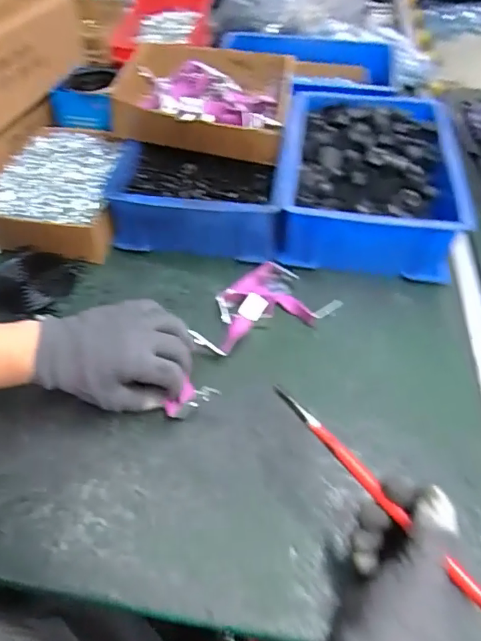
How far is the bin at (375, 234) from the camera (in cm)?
64.9
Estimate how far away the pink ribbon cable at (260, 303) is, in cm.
54.0
